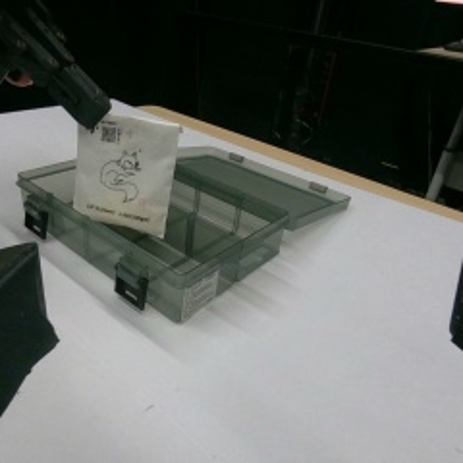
Can I get the width of the small white paper packet? No need to be exact. Tell me briefly. -> 7 centimeters or so.
Please tell me the depth of the small white paper packet as seen from the camera. No need to be exact. Tell me briefly. -> 31 centimeters from the camera.
